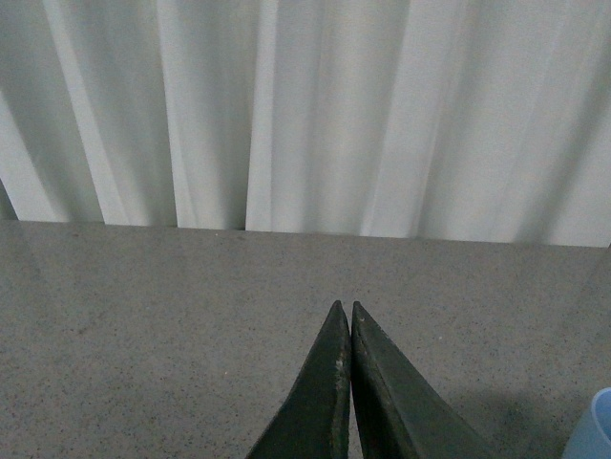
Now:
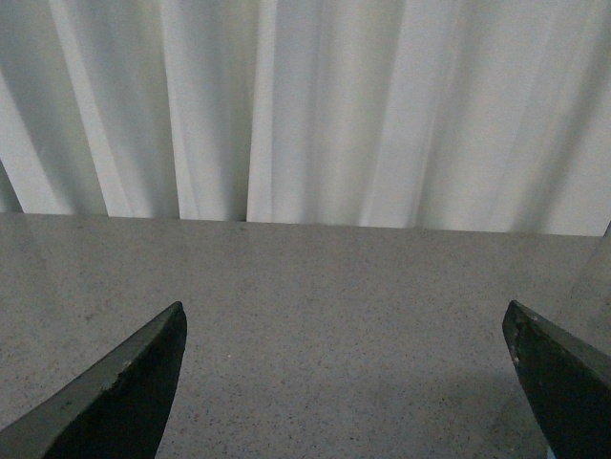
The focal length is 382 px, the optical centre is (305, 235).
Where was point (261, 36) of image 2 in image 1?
[260, 43]
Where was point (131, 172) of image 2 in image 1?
[128, 180]
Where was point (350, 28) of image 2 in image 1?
[352, 35]
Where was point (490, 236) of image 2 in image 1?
[493, 247]
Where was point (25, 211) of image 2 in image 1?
[20, 219]
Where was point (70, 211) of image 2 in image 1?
[65, 219]
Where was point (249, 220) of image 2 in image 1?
[248, 229]
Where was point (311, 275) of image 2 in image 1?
[311, 287]
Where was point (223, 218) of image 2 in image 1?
[222, 227]
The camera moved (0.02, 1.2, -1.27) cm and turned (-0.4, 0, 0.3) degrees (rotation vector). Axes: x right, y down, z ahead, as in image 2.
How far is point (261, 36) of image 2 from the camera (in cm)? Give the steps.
Same point in image 1: (260, 43)
Lens distortion: small
Corrected for the turn = (260, 43) rotated by (0.4, 0, -0.3) degrees = (259, 40)
Parallax in y = 40 - 36 = 4 px, too small to triangulate
Depth ≈ 52.5 cm
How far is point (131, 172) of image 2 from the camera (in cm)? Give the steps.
Same point in image 1: (128, 180)
Lens distortion: small
Corrected for the turn = (128, 180) rotated by (0.4, 0, -0.3) degrees = (128, 178)
Parallax in y = 178 - 172 = 6 px, too small to triangulate
Depth ≈ 67.0 cm
